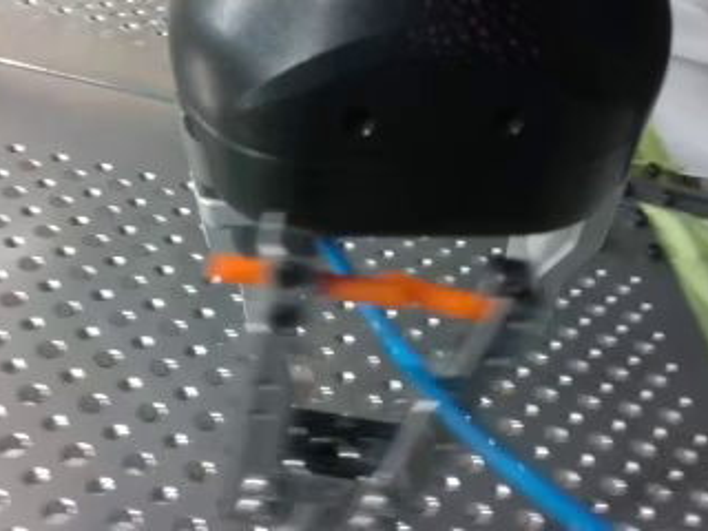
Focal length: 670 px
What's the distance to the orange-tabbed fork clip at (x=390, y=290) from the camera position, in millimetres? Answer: 78 millimetres
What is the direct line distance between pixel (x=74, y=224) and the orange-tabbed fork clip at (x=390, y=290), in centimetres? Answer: 25.2 centimetres
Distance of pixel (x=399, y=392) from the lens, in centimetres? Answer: 27.2 centimetres
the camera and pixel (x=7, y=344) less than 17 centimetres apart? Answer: No
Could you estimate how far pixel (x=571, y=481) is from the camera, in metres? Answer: 0.262 metres
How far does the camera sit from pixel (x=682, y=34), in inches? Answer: 27.4 inches
